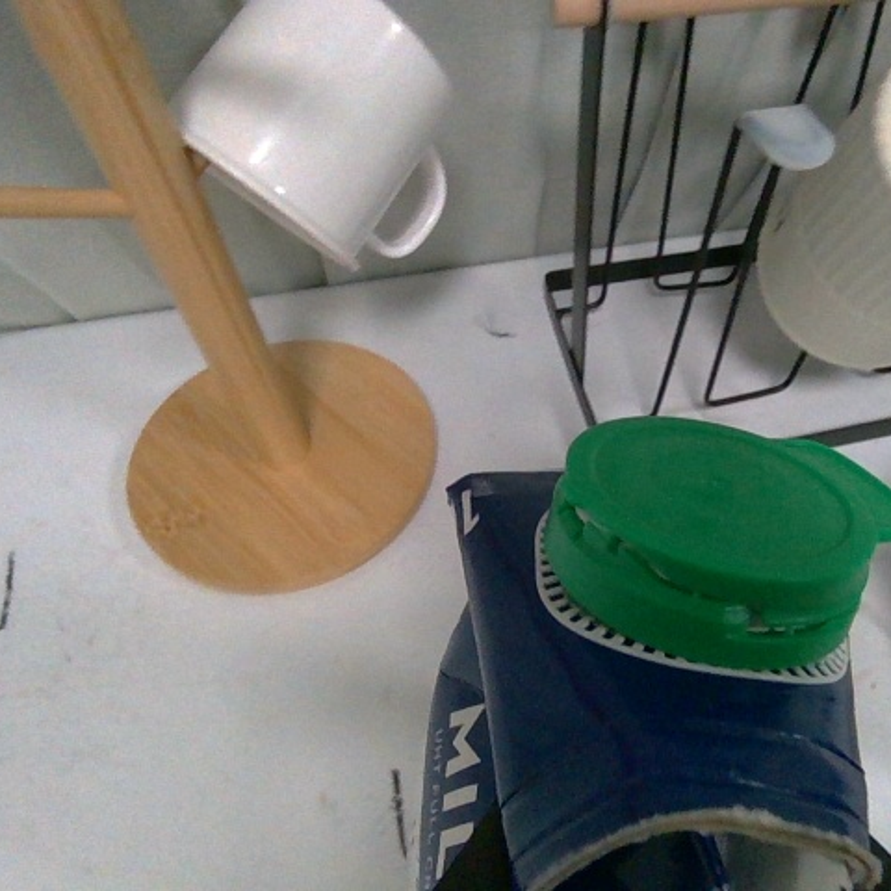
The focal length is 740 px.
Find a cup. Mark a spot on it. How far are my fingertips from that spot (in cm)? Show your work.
Where the fingertips would meet: pixel (618, 613), depth: about 10.2 cm
Cup: pixel (316, 101), depth: about 20.7 cm
Forward = object depth - fingertip depth = 20.7 - 10.2 = 10.5 cm
Right of the fingertips: about -7.6 cm
Down from the fingertips: about -12.2 cm
Straight-line distance = sqrt(forward^2 + right^2 + down^2) = sqrt(10.5^2 + (-7.6)^2 + (-12.2)^2) = 17.8 cm
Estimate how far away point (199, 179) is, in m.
0.21
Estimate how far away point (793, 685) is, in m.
0.07
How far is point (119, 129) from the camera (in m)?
0.18
